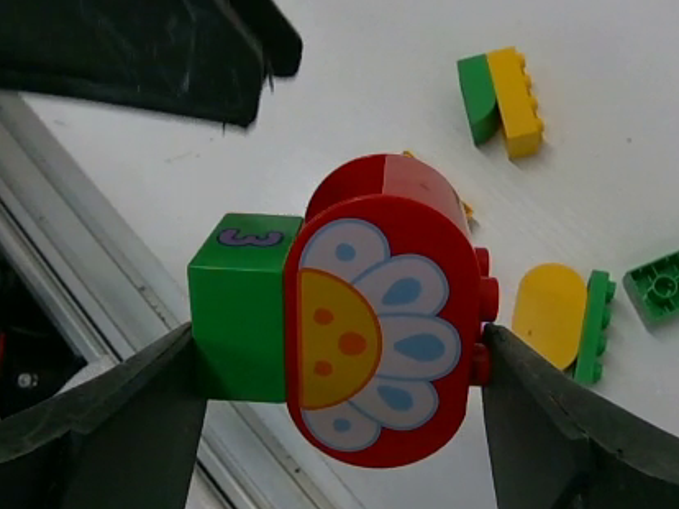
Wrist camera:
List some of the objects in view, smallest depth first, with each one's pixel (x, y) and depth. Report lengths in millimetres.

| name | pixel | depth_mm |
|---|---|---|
| yellow toy block | [551, 298] | 364 |
| yellow toy block | [522, 128] | 397 |

